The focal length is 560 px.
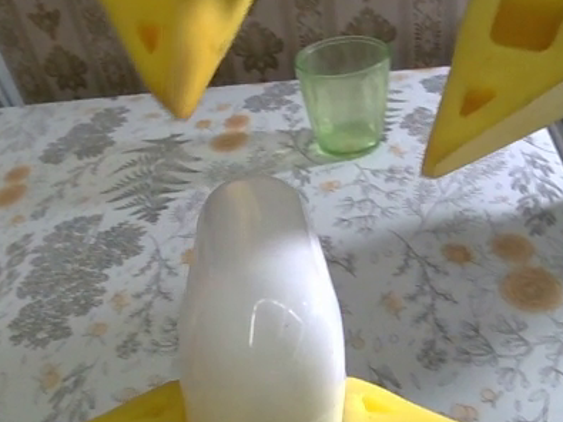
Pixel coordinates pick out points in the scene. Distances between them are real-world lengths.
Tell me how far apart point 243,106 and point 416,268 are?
0.325 meters

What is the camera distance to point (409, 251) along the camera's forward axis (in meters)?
0.417

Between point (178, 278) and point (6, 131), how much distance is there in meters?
0.410

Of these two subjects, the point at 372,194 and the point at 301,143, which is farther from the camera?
the point at 301,143

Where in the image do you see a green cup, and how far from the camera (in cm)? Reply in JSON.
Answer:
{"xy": [342, 94], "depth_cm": 47.3}

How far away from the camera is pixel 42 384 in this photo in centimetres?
36.8

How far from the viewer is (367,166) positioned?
51.1 centimetres

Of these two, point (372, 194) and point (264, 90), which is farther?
point (264, 90)

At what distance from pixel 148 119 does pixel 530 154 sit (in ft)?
1.360

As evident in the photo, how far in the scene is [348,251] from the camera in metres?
0.427

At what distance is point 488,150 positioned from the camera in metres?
0.105

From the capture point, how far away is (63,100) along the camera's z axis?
81.3 cm

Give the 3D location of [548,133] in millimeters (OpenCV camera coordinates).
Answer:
(241, -70, 510)

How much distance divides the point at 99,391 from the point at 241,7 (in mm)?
296

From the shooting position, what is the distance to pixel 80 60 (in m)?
0.766

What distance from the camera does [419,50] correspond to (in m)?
0.689

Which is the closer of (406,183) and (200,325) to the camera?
(200,325)

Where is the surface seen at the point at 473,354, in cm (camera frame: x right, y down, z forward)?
(11.6, 8.7, 33.9)
